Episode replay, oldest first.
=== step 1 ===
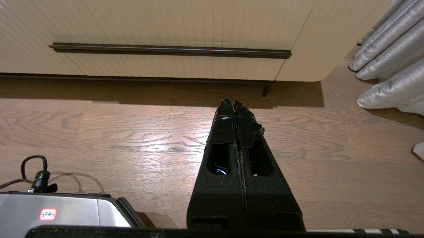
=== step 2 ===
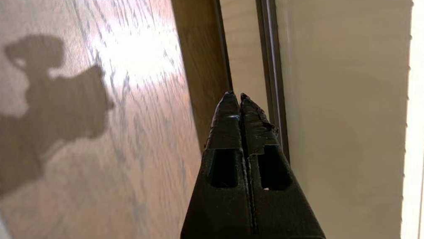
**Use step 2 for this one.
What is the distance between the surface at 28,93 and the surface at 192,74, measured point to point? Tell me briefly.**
The distance from the surface at 28,93 to the surface at 192,74 is 31.1 cm.

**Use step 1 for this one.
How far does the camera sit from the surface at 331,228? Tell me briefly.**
Measured from the camera, the surface at 331,228 is 61.7 cm away.

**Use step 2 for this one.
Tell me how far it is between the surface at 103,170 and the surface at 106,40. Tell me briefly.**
The straight-line distance between the surface at 103,170 and the surface at 106,40 is 25.7 cm.

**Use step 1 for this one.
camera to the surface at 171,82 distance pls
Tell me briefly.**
Relative to the camera, the surface at 171,82 sits at a depth of 81.5 cm.

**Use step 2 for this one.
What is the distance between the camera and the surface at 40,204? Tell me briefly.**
From where the picture was taken, the surface at 40,204 is about 50.5 cm away.

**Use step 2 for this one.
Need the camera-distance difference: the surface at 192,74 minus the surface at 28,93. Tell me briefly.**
Relative to the surface at 28,93, the surface at 192,74 is further back by 11.6 cm.

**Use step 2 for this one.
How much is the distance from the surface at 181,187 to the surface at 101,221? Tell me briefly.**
The estimated distance from the surface at 101,221 to the surface at 181,187 is 18.0 cm.

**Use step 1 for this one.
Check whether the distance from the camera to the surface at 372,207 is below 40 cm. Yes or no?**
no

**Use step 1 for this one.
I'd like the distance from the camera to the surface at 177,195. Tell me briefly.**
The camera is separated from the surface at 177,195 by 65.8 cm.

